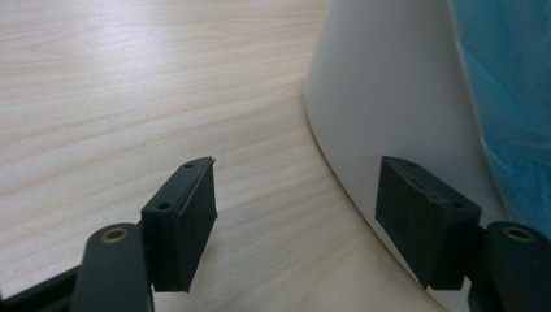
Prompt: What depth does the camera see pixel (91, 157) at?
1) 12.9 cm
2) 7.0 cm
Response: 1)

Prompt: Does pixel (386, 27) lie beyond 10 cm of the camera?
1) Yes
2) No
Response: 2)

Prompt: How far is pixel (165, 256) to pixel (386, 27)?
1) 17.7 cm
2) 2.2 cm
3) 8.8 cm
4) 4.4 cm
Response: 3)

